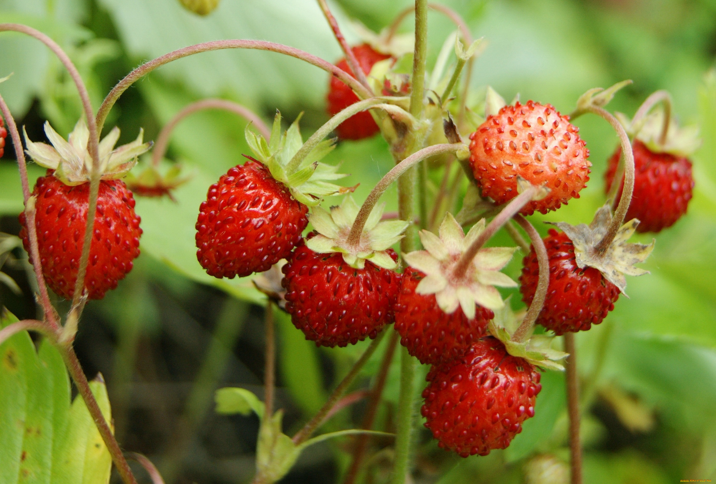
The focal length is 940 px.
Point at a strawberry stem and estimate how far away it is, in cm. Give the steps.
Pixel: (221, 46)
Edges: (109, 91), (354, 78)
Size in the image = √((354 − 109)² + (91 − 78)²) = 245 px
Physical size ≈ 2.6 cm
Depth = focal length × physical size ÷ size in the image = 940 × 2.6 ÷ 245 = 10.0 cm
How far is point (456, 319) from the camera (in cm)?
9.5
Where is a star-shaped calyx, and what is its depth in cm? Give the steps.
Pixel: (79, 156)
Edges: (26, 152), (147, 150)
Size in the image = √((147 − 26)² + (152 − 150)²) = 121 px
Physical size ≈ 1.3 cm
Depth = focal length × physical size ÷ size in the image = 940 × 1.3 ÷ 121 = 10.1 cm
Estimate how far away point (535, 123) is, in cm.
10.1
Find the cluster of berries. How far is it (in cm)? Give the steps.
Pixel: (366, 265)
Edges: (25, 215), (636, 270)
Size in the image = √((636 − 25)² + (270 − 215)²) = 613 px
Physical size ≈ 6.6 cm
Depth = focal length × physical size ÷ size in the image = 940 × 6.6 ÷ 613 = 10.1 cm
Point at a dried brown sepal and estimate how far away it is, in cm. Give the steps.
Pixel: (613, 253)
Edges: (549, 222), (648, 273)
Size in the image = √((648 − 549)² + (273 − 222)²) = 111 px
Physical size ≈ 1.2 cm
Depth = focal length × physical size ÷ size in the image = 940 × 1.2 ÷ 111 = 10.2 cm
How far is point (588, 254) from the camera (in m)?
0.101
